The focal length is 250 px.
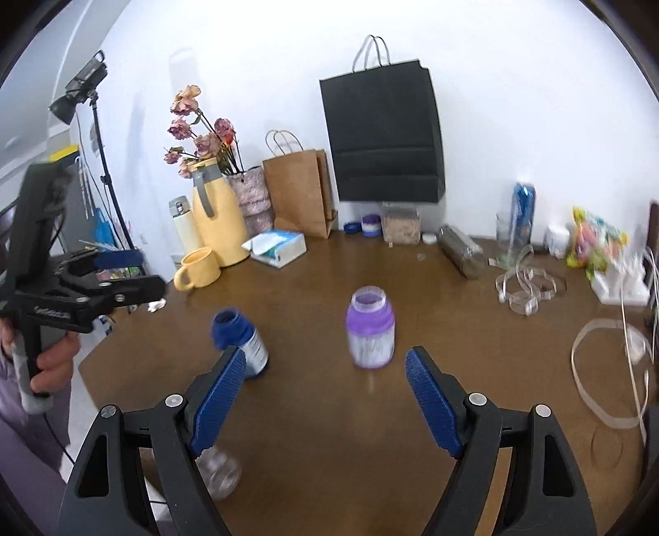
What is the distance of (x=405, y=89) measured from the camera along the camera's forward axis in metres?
0.39

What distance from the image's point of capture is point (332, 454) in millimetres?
234

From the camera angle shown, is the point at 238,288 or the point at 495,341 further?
the point at 238,288

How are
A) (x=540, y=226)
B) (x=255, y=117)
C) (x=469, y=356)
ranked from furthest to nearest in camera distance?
(x=255, y=117), (x=540, y=226), (x=469, y=356)

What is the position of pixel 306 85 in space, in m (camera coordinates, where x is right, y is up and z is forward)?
(-0.057, 0.550, 0.565)

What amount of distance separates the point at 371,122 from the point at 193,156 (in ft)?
1.98

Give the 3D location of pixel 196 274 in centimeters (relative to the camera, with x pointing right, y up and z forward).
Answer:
(-33.5, 1.4, 59.4)

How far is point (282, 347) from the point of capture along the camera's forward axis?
393mm

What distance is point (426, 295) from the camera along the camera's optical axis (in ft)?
1.45

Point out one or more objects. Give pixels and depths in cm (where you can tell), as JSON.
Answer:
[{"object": "upright purple jar", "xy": [371, 334], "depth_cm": 29.5}, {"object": "clear cup", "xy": [218, 474]}, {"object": "blue jar", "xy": [241, 340]}]

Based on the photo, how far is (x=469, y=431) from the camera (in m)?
0.06

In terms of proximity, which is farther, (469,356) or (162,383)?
(162,383)

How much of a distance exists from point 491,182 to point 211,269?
2.516ft

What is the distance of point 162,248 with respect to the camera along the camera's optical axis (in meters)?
1.40

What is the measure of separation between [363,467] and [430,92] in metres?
0.63

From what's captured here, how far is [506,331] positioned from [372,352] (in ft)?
0.76

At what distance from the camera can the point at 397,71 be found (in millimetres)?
377

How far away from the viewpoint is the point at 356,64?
485 mm
